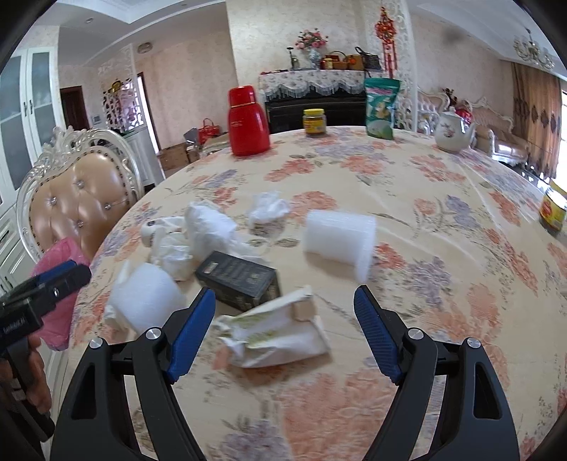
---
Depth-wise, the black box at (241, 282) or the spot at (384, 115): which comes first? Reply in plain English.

Should be the black box at (241, 282).

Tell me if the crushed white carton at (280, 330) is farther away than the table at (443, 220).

No.

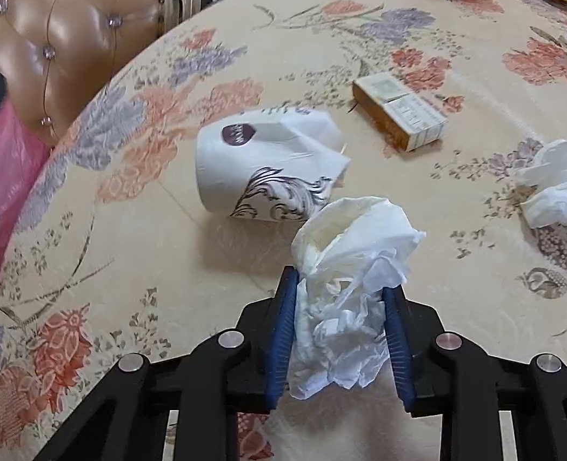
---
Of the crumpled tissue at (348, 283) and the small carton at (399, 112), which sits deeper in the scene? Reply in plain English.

the small carton

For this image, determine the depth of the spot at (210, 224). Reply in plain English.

178 millimetres, roughly.

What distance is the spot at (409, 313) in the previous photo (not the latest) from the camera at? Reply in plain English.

184 millimetres from the camera.

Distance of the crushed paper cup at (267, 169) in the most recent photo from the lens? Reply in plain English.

Approximately 136 millimetres.

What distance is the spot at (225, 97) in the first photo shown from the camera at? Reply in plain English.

Somewhere near 3253 millimetres.

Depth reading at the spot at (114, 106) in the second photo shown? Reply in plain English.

I'd estimate 260 millimetres.

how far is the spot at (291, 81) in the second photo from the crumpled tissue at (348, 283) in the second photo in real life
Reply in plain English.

~194 millimetres

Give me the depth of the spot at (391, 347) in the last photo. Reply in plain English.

I'd estimate 88 millimetres.

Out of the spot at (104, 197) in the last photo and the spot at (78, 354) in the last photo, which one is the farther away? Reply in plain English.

the spot at (104, 197) in the last photo

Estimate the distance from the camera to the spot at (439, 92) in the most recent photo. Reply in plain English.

About 223 millimetres.

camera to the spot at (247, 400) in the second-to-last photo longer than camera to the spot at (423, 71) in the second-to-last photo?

No.

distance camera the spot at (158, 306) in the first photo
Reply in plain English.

The depth is 175 millimetres.

